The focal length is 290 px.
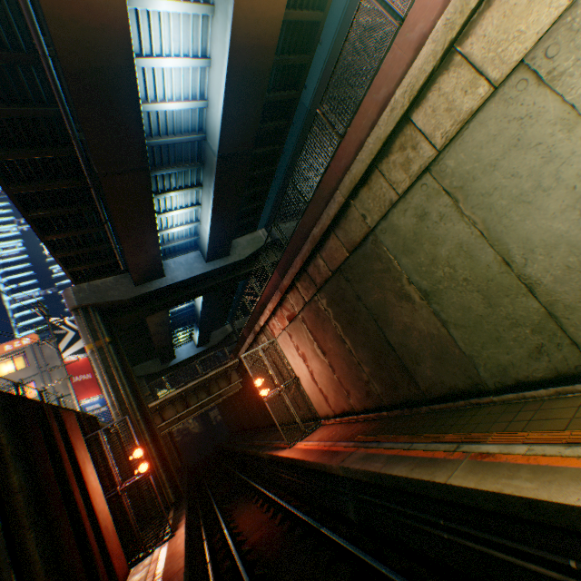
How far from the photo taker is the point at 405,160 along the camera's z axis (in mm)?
6156

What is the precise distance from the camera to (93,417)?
13516mm

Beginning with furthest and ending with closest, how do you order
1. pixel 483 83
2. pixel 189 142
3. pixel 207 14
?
pixel 189 142, pixel 207 14, pixel 483 83

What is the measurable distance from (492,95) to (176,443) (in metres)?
47.7

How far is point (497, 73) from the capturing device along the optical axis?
14.6 feet

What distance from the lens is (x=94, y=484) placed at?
10203 millimetres

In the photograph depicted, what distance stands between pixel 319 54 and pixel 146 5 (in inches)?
417

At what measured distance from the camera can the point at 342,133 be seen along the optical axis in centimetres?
753

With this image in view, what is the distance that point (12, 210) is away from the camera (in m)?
60.2

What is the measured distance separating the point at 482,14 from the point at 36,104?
45.2 feet

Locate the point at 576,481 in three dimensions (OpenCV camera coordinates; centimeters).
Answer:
(342, 228, 347)

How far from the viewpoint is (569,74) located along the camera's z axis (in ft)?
12.8

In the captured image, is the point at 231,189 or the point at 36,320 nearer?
the point at 231,189

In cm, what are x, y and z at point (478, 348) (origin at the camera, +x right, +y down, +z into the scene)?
(414, 127, 638)

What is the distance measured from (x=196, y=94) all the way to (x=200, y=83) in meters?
0.62

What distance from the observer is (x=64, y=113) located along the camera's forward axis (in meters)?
10.2

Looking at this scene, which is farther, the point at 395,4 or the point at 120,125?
the point at 120,125

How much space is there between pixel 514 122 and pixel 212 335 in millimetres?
46884

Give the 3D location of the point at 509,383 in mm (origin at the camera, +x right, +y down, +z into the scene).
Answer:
(4602, 1953, 6098)

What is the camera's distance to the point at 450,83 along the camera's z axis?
500 centimetres

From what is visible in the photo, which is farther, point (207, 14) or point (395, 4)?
point (207, 14)

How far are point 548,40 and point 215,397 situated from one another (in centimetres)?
2667

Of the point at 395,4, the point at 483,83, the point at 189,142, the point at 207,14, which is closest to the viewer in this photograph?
the point at 483,83
